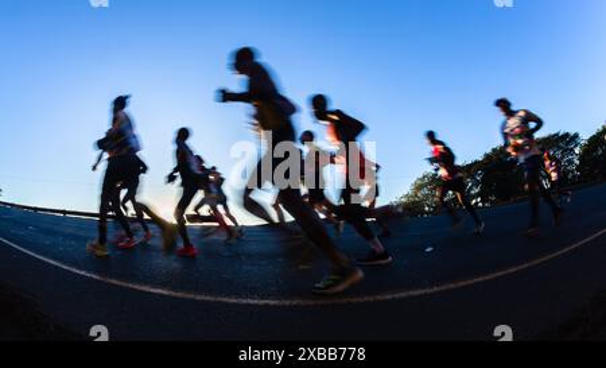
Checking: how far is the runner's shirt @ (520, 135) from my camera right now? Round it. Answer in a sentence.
From the viewpoint of this photo, the runner's shirt @ (520, 135) is 4.6 meters away.
